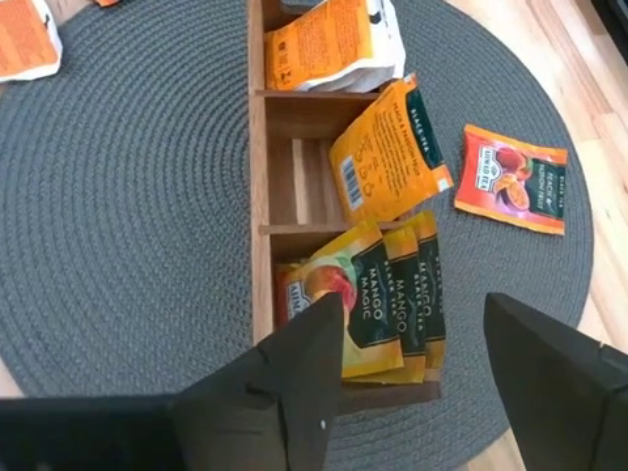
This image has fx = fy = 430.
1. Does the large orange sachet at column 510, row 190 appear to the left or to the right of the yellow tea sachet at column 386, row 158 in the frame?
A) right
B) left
A
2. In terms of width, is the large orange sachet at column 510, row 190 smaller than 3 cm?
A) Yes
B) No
B
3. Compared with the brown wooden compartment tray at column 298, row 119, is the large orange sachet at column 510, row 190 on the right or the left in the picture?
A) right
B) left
A
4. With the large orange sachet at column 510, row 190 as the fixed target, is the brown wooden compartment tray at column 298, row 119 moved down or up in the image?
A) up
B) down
B
